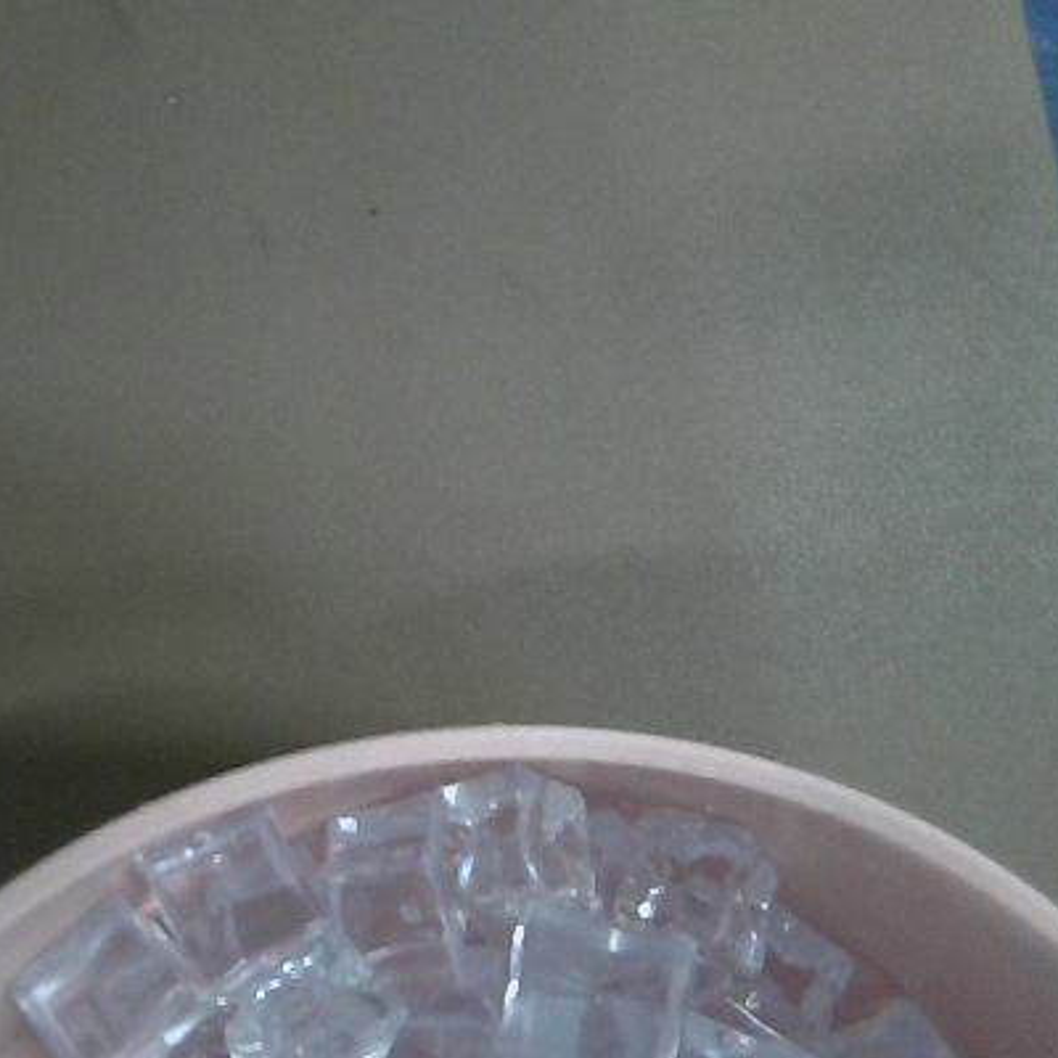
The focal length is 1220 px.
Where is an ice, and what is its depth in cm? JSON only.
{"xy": [109, 998], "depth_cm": 18.9}
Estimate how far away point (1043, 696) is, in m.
0.24
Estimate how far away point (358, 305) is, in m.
0.23
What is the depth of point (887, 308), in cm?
23.4
